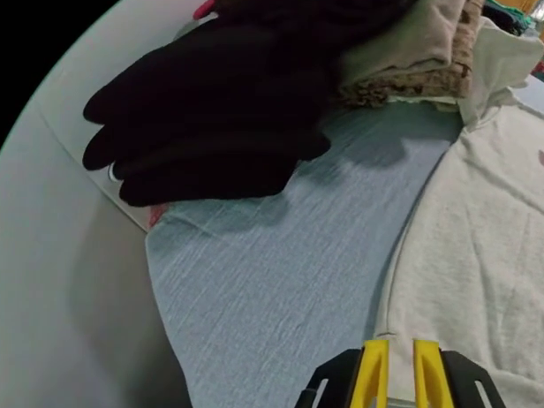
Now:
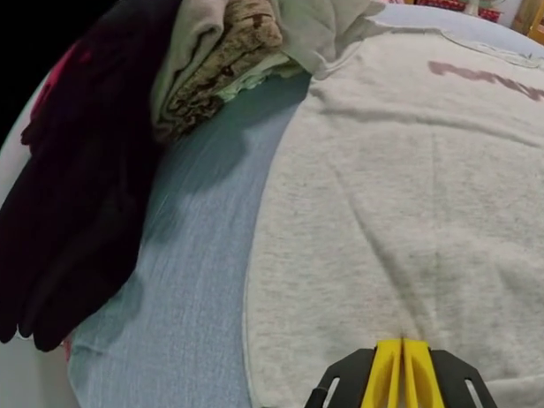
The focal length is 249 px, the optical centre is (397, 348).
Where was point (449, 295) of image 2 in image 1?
[512, 317]
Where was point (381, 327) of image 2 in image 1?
[473, 316]
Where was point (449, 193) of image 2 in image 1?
[527, 257]
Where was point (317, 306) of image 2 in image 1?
[437, 288]
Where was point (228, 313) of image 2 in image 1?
[370, 263]
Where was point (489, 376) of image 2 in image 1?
[518, 372]
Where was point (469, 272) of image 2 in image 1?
[526, 308]
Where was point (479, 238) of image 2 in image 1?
[536, 291]
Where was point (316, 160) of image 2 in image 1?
[456, 195]
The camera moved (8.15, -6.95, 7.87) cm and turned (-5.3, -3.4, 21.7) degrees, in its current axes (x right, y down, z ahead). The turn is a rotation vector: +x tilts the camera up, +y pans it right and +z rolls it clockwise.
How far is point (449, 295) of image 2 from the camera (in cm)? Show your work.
Match in image 1: (512, 317)
Lens distortion: too large to triangulate
Estimated depth ~ 17.4 cm
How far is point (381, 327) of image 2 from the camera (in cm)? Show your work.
Match in image 1: (473, 316)
Lens distortion: small
With the camera's turn undone = (473, 316) rotated by (5.3, 3.4, -21.7) degrees = (468, 262)
Parallax in x = 468 - 381 = 87 px
Pixels from centre = 468 - 397 = 71 px
Depth = (focal length * move right - pixels from centre * move ahead) / parallax = (249 * 8.15 - 71 * 7.87) / 87 = (2029.35 - 558.77) / 87 = 1470.58 / 87 = 16.9 cm
